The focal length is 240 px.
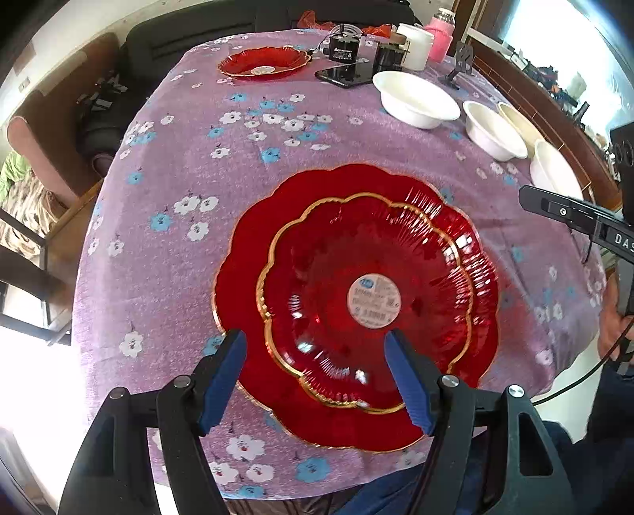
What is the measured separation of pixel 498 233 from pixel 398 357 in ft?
0.810

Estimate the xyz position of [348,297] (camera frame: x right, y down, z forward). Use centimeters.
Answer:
(2.5, 2.4, 18.9)

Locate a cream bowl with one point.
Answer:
(519, 123)

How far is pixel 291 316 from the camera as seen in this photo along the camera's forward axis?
0.548ft

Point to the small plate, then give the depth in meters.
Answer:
[372, 297], 0.191 meters

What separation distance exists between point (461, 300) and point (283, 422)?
0.523 feet

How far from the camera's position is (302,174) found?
17.5cm

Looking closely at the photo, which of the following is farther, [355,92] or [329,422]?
[355,92]

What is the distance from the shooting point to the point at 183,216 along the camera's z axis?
202 millimetres

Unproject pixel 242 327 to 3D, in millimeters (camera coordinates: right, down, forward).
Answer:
(-45, 37, 140)

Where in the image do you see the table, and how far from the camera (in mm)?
[166, 237], 192 mm

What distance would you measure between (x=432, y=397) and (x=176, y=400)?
0.082 metres

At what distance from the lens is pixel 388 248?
0.208 m

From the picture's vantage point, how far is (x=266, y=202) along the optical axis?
0.166 meters

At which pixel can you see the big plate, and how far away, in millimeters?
(253,253), 159 millimeters

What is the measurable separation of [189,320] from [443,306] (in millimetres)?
205

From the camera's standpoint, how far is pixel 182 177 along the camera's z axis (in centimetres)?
22.1

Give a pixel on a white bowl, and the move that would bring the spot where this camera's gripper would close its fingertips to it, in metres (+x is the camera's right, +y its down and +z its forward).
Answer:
(416, 99), offset (0.162, -0.306, 0.170)

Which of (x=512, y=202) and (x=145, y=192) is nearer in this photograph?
(x=145, y=192)

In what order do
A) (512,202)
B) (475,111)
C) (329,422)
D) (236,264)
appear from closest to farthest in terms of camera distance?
(329,422) < (236,264) < (512,202) < (475,111)

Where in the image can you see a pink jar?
(438, 35)

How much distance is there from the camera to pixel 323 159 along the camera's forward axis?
24.2cm

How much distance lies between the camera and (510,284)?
0.660 feet
